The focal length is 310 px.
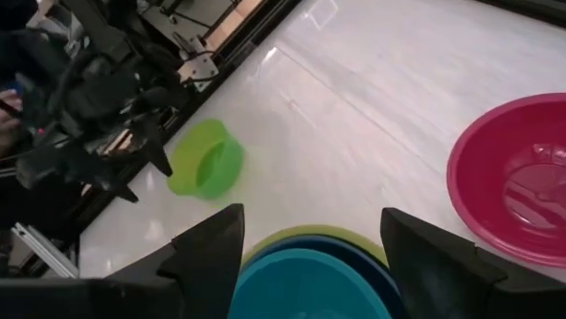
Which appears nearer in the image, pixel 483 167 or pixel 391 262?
pixel 391 262

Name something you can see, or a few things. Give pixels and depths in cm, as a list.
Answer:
- magenta bowl [527,183]: 23.0 cm

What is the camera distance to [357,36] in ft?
1.41

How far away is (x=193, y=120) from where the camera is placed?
591mm

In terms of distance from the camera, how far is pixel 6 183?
56.8 centimetres

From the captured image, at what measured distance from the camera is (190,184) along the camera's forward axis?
482 mm

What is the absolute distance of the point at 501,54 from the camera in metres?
0.30

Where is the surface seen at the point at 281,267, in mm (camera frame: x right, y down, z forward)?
(-2, 82, 232)

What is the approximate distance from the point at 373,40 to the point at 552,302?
0.41m

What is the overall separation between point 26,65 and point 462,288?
0.39 m

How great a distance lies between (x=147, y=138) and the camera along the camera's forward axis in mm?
395

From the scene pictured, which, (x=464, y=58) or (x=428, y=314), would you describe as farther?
(x=464, y=58)

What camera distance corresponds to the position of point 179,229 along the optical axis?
0.46m

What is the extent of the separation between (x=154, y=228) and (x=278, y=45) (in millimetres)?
370

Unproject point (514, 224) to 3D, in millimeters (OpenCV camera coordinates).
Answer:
(168, 47, 221)

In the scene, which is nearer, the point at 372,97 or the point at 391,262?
the point at 391,262

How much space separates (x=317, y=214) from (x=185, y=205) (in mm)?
239

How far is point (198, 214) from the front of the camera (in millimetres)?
451
